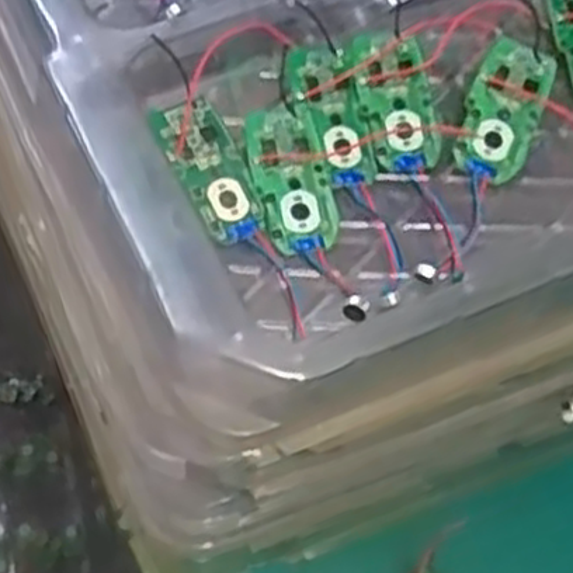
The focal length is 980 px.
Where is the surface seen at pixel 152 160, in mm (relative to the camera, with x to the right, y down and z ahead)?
(-33, -31, 243)

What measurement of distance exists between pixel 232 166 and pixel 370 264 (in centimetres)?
4.3

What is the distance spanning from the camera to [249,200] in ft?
0.823

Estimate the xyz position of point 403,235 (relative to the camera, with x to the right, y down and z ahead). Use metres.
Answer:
(0.029, -0.013, 0.257)

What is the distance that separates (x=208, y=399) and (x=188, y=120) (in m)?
0.074

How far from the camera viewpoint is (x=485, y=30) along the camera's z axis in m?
0.285

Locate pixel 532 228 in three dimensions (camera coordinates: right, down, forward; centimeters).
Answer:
(6.2, -1.4, 26.1)

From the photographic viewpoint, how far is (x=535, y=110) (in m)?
0.271

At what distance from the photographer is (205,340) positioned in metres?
0.223

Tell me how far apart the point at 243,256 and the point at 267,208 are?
0.014 meters

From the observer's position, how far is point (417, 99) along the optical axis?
0.269 m

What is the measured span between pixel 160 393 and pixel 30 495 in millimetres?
842

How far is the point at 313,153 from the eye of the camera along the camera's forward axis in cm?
25.7

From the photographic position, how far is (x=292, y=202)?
0.827ft

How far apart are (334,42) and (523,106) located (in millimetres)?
52

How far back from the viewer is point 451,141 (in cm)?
26.7

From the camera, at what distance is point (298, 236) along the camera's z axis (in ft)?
0.819

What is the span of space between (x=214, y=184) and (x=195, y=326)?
4.4cm
